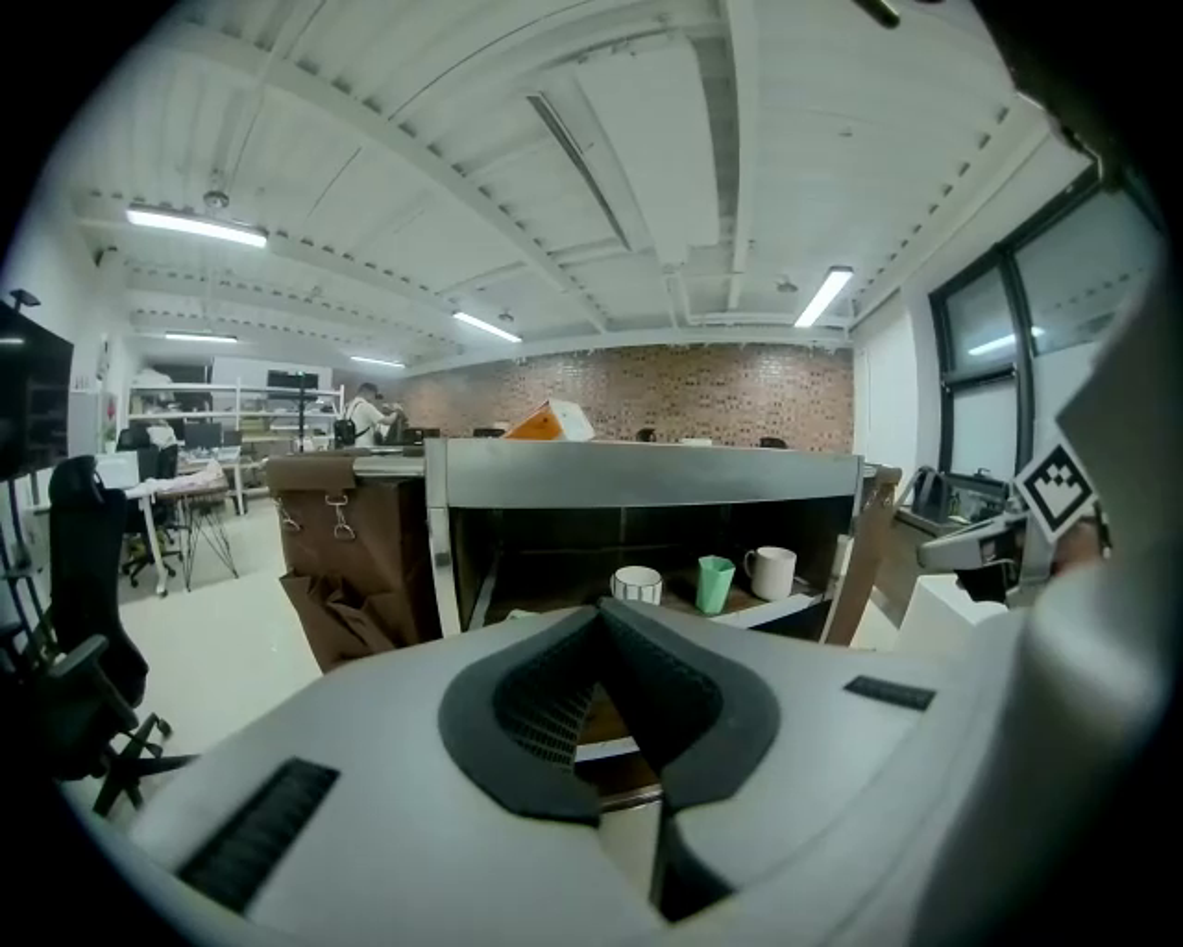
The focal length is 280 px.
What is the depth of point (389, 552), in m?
0.298
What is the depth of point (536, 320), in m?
3.986
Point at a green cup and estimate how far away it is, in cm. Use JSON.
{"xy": [716, 570], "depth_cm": 45.5}
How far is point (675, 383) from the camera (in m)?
3.783
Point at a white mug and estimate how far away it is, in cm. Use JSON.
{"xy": [773, 566], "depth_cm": 48.7}
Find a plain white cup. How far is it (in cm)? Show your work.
Pixel: (634, 583)
Edge pixels: (610, 581), (660, 586)
Span in pixels = √((660 − 610)² + (586 − 581)²) = 50 px
True span ≈ 7.9 cm
Depth = focal length × true span / span in pixels = 280 × 7.9 / 50 = 44.2 cm
